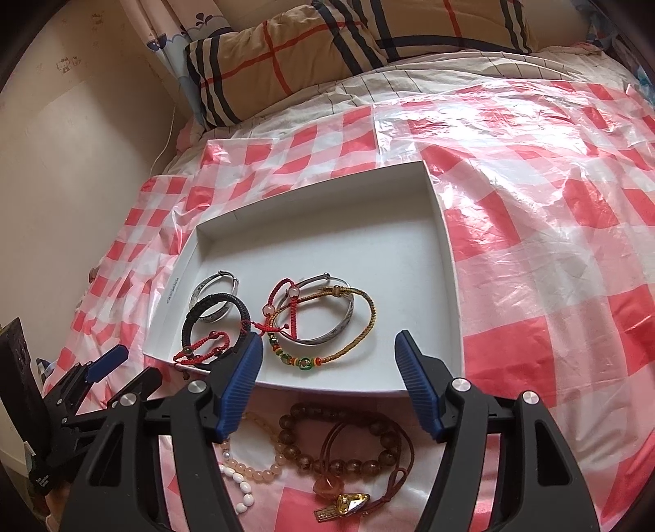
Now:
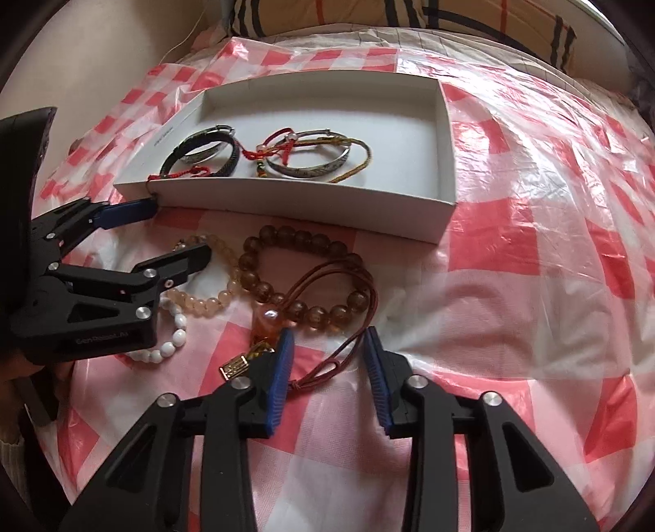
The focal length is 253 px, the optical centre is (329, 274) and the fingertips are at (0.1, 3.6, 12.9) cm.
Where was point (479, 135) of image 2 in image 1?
[482, 220]
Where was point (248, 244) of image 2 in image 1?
[282, 422]
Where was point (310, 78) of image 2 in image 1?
[294, 196]
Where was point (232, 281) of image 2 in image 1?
[278, 455]
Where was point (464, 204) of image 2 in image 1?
[478, 336]
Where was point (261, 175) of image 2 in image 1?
[276, 350]
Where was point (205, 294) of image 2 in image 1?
[260, 465]
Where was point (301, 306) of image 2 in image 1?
[338, 464]
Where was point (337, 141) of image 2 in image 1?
[338, 292]
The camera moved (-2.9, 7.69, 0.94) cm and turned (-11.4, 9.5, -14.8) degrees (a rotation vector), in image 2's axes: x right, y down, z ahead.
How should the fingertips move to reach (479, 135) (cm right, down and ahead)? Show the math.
Same point in image 1: (482, 220)
Lens distortion: too large to triangulate
Depth ≈ 16.5 cm
Right of the camera ≈ 13.0 cm
Down from the camera ≈ -12.1 cm
From the fingertips = (right, down, depth) - fingertips = (13.0, -12.1, 16.5) - (0.1, 3.6, 12.9) = (12.9, -15.7, 3.6) cm
Between the fingers? no
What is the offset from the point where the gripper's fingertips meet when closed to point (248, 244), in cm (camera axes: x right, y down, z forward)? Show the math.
Same point in image 1: (282, 422)
Lens distortion: too large to triangulate
Depth ≈ 14.9 cm
Right of the camera ≈ -5.0 cm
Down from the camera ≈ -1.9 cm
From the fingertips = (right, down, depth) - fingertips = (-5.0, -1.9, 14.9) - (0.1, 3.6, 12.9) = (-5.1, -5.5, 2.0) cm
Between the fingers? no
